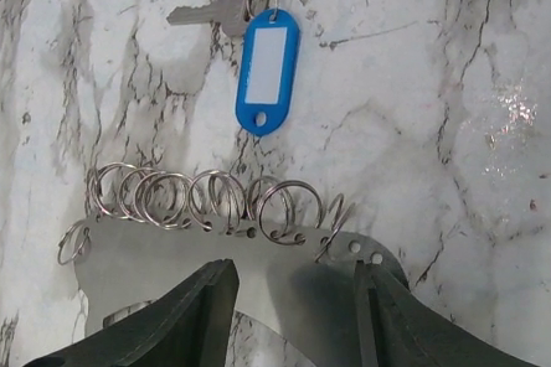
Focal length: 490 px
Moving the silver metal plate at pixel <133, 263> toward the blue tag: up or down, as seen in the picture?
Up

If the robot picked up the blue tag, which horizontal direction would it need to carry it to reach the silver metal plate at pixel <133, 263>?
Left

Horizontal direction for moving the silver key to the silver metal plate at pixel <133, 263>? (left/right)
Left

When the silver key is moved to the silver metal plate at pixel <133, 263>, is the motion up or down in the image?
Down

